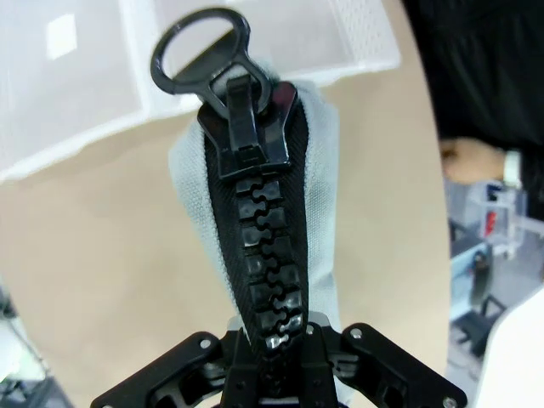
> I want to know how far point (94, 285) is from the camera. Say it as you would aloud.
Thirty-two centimetres.
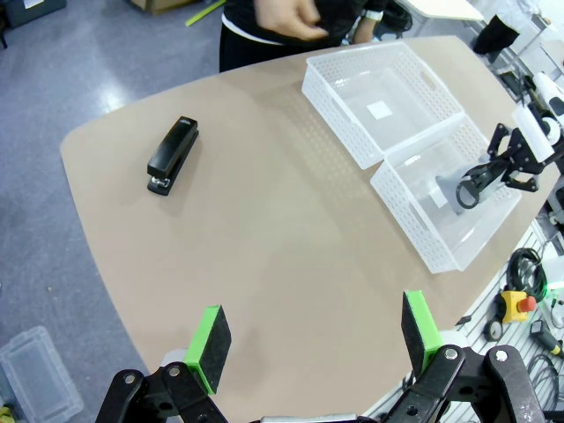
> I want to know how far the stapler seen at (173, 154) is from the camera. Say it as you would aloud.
Forty centimetres.
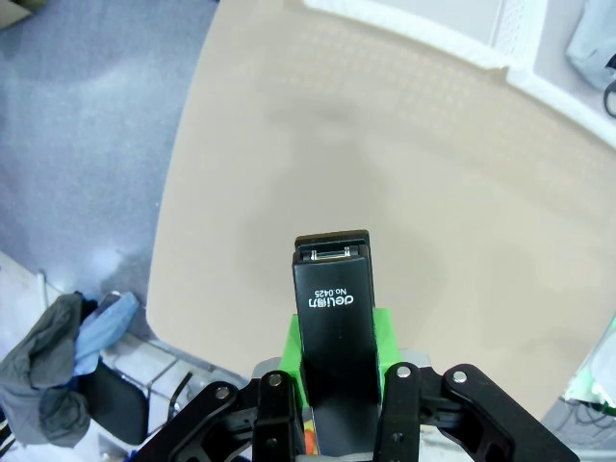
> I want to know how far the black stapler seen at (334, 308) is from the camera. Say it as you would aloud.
Twelve centimetres.
